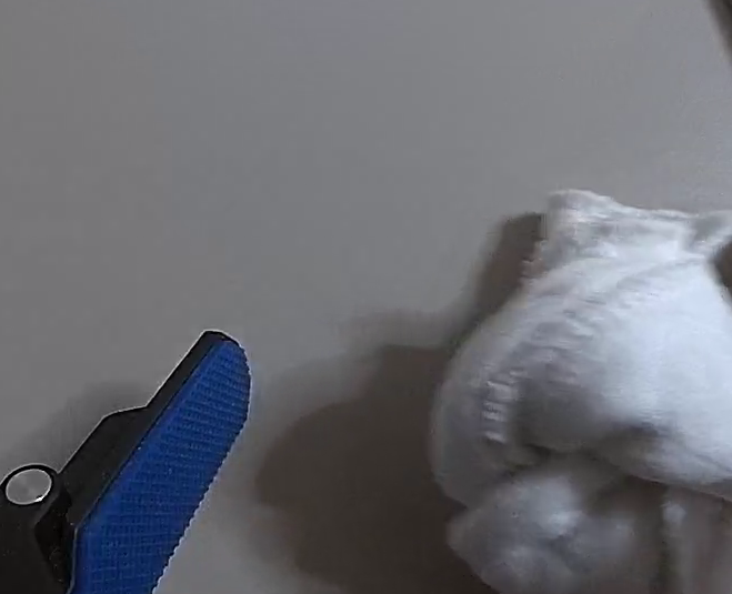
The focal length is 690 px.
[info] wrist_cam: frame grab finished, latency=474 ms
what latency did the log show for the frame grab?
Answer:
the log shows a latency of 474 ms.
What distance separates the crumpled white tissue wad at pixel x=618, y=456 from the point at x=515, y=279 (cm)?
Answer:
about 6.3 cm
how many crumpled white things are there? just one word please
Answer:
one
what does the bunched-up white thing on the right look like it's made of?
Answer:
soft white fabric
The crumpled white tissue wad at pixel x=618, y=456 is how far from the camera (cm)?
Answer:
about 9.5 cm
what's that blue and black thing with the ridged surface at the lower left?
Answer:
it looks like a finger of the gripper with a textured pad on it.
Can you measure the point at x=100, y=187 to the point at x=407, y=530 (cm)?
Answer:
about 10.7 cm
